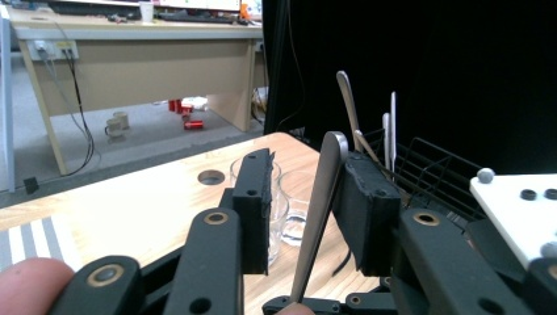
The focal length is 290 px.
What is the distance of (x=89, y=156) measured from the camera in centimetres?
165.5

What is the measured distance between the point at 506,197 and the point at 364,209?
0.07m

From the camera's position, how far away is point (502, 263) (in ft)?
0.36

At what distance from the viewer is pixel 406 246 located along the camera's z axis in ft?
0.22

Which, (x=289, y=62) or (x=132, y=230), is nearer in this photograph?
(x=132, y=230)

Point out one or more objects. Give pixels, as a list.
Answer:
- fork (319, 217)

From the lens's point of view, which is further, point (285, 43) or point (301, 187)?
point (285, 43)

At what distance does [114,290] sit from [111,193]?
18.59 inches

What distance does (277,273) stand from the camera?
0.36 meters

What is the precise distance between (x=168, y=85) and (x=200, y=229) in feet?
5.77

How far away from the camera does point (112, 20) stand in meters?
1.43

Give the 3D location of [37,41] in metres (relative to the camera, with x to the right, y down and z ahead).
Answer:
(-1.002, -0.484, 1.180)

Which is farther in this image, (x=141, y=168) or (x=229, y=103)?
(x=229, y=103)

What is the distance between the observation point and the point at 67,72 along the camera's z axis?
1296 millimetres

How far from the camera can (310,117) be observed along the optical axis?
5.498 ft

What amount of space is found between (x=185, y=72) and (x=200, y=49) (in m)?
0.16

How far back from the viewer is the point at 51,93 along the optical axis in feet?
4.26

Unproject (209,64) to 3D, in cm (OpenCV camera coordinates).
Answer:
(-42.3, -57.2, 176.2)
